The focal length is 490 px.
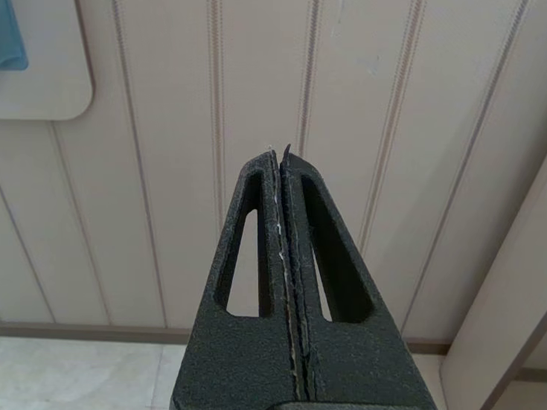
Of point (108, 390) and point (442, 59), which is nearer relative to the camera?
point (442, 59)

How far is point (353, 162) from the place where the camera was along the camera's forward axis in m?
0.665

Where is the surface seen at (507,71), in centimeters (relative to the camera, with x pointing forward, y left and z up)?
(57.2, -27.0, 15.6)

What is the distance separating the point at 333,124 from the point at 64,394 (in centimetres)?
80.5

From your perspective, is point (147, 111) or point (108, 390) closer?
point (147, 111)

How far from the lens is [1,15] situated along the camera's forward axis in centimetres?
49.7

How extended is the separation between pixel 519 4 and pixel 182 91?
38.7 cm

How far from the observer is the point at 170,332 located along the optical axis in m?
1.015

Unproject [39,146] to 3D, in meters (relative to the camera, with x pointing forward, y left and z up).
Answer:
(0.642, 0.335, 0.081)

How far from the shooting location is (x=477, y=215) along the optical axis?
2.498ft

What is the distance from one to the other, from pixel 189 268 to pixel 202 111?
33.3 cm

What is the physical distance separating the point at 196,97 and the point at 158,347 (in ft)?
2.222

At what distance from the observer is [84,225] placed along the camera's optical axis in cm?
75.3

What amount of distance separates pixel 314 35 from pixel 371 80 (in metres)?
0.092

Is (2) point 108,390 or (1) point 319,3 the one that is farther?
(2) point 108,390

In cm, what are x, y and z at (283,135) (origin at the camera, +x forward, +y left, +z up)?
(63.0, -0.9, 9.0)

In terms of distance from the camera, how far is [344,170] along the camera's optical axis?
675 mm

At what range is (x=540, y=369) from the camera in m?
1.060

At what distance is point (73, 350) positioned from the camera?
3.407 feet

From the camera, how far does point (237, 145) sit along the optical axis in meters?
0.640

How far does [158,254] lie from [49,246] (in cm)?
19.0
